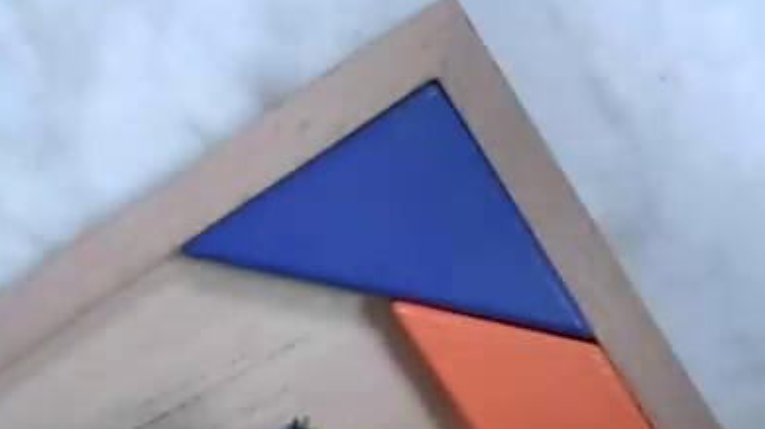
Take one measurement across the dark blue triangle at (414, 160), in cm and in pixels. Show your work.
Actual span ~ 3.4 cm
Endpoints: (386, 296), (431, 83)
Span in pixels = sqrt((431 - 386)**2 + (296 - 83)**2) = 218 px
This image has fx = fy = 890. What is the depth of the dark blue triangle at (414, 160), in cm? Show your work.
Depth = focal length * actual span / span in pixels = 890 * 3.4 / 218 = 13.9 cm
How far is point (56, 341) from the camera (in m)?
0.144
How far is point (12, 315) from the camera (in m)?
0.138
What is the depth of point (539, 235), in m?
0.141
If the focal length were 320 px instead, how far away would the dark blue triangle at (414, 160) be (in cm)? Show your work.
Depth = focal length * actual span / span in pixels = 320 * 3.4 / 218 = 5.0 cm
